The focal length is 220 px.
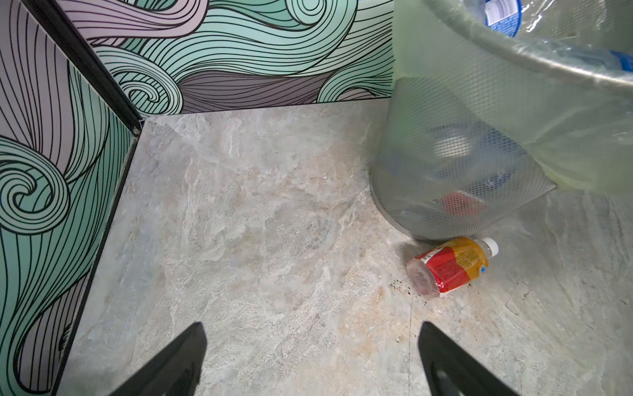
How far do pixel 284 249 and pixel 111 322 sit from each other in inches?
10.15

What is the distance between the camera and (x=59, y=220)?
0.347m

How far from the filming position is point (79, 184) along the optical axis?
38.7 cm

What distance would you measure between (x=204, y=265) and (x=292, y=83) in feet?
1.338

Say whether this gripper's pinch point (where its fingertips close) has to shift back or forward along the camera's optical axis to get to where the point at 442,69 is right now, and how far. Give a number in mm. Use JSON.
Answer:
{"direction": "forward", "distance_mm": 93}

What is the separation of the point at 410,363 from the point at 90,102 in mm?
691

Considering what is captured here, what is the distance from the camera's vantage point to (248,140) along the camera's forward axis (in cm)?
47.6

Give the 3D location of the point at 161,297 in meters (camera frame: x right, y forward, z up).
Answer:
(-0.224, 0.328, -0.132)

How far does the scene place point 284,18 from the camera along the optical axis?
0.422 meters

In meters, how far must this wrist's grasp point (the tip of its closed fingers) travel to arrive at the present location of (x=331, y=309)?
0.251

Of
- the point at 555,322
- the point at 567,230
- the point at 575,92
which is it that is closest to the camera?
the point at 575,92

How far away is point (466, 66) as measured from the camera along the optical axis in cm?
17.1

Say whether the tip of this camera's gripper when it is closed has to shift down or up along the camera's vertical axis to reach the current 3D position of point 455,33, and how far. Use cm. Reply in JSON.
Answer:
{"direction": "up", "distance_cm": 16.9}

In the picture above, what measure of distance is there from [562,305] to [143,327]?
612 millimetres

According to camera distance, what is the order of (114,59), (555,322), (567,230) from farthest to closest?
(114,59), (567,230), (555,322)

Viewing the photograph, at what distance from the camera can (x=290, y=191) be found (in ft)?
1.366

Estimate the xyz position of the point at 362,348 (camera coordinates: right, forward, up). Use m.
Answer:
(0.068, 0.303, -0.188)

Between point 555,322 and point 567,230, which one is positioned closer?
point 555,322

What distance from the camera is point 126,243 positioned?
366 mm

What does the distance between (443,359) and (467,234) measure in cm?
32.5

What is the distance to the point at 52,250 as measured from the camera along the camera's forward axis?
33.4 cm

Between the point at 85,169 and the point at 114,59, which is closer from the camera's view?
the point at 85,169

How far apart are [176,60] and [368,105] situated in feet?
1.385

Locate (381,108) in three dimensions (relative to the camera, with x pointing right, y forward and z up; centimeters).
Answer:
(16.6, 53.0, 20.9)

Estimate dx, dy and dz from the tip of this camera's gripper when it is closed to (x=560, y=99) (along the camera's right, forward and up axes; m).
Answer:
(0.166, 0.053, 0.114)

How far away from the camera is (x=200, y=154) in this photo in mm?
456

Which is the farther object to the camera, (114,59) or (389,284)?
(114,59)
